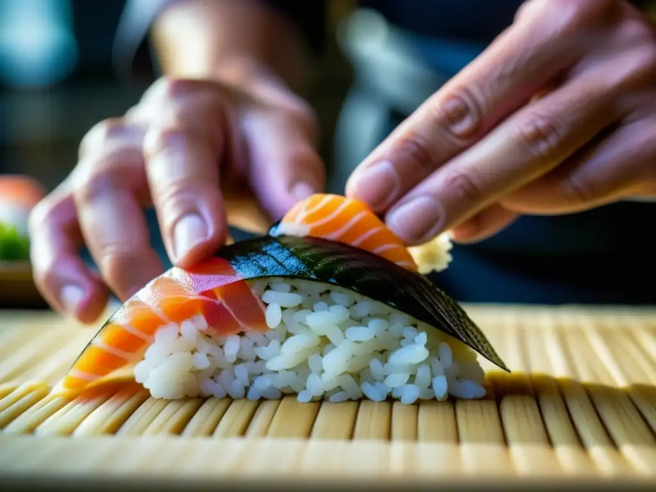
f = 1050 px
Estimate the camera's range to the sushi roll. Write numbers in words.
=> Twenty-nine centimetres.
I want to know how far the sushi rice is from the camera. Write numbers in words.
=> Twenty-nine centimetres.
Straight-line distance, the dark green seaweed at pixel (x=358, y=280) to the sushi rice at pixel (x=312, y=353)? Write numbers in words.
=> Three centimetres.
